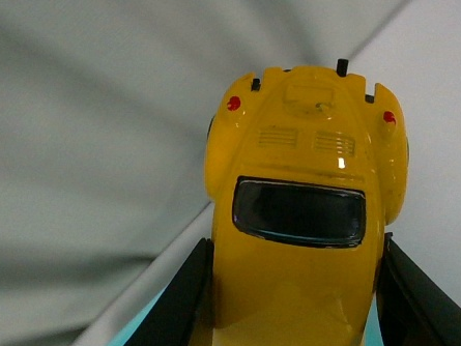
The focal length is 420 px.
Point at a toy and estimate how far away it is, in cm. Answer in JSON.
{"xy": [299, 223], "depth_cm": 8.2}
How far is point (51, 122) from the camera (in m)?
0.213
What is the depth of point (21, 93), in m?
0.192
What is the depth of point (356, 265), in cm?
8.2
